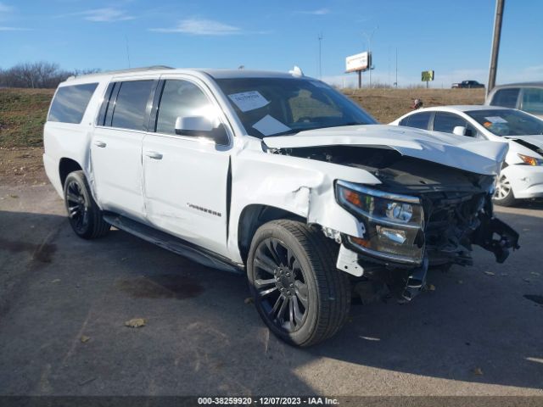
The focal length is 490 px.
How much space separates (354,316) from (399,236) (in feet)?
4.05

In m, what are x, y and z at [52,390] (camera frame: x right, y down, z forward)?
(-1.33, 1.14, 2.98)

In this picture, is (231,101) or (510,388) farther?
(231,101)

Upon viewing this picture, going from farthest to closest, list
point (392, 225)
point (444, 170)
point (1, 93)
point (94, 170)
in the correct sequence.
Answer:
point (1, 93)
point (94, 170)
point (444, 170)
point (392, 225)

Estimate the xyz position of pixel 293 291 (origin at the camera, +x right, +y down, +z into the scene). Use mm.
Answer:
(156, 609, 3398)

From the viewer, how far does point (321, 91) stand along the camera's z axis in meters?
4.91

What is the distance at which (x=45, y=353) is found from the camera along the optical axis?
11.2ft

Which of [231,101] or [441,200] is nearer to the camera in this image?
[441,200]

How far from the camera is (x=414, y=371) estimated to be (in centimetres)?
318

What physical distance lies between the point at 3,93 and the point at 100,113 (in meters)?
28.1

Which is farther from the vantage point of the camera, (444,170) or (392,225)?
(444,170)

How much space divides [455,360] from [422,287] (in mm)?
681

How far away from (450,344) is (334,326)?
3.05ft

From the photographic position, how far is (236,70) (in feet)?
15.0

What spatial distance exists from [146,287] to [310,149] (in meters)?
2.10

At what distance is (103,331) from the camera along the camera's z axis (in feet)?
12.2

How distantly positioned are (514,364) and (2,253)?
5.26 meters

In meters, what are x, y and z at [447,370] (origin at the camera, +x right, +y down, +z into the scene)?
(1.15, 1.09, 3.20)

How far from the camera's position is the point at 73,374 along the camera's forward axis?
3141 mm

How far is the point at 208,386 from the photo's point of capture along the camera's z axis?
301 cm

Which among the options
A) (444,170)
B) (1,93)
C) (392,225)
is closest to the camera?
(392,225)

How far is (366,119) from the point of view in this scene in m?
4.68

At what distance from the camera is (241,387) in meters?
3.00
